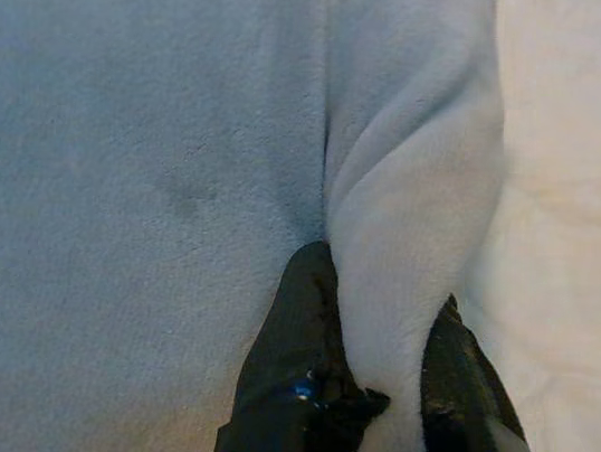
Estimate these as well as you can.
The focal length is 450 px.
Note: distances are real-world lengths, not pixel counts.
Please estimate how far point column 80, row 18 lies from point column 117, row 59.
1.2 centimetres
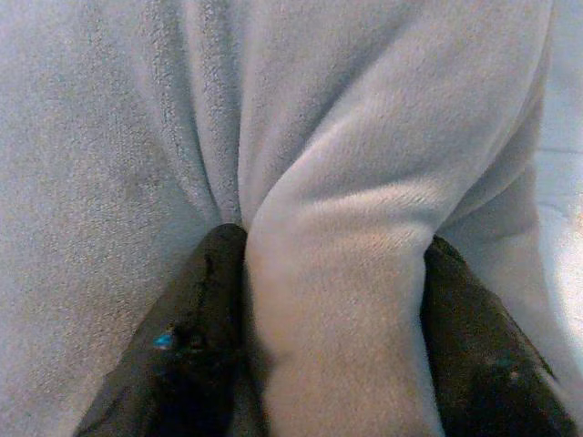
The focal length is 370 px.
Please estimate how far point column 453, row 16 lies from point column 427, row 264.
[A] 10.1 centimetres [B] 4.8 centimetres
B
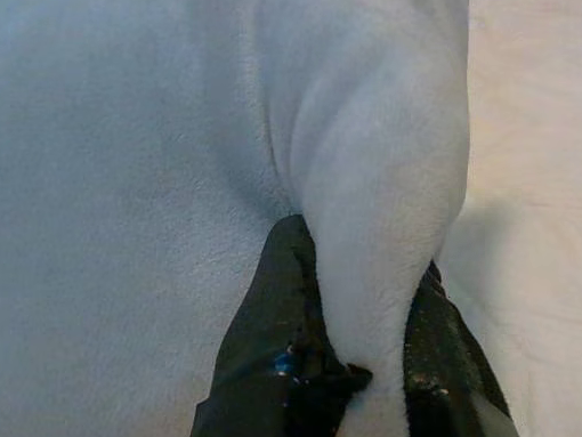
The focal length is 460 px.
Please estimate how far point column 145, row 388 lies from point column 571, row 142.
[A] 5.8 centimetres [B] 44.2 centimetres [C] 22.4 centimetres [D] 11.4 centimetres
B
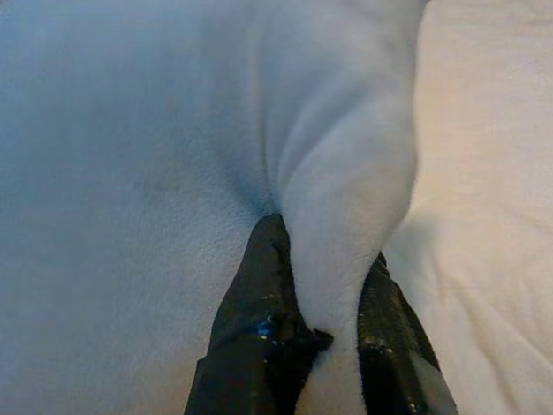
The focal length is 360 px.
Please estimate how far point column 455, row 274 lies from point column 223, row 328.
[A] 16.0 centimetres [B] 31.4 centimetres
B
